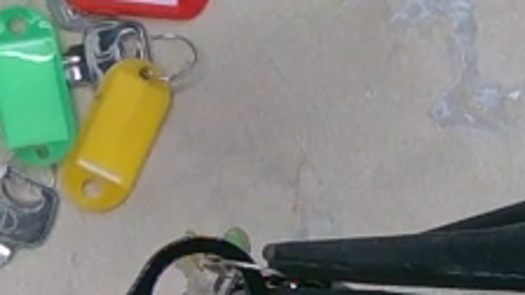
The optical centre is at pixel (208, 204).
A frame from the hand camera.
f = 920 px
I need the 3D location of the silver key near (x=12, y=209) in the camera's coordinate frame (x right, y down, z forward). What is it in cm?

[-5.8, 0.1, 26.9]

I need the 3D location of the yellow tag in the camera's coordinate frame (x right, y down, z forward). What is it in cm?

[-3.3, -1.0, 27.6]

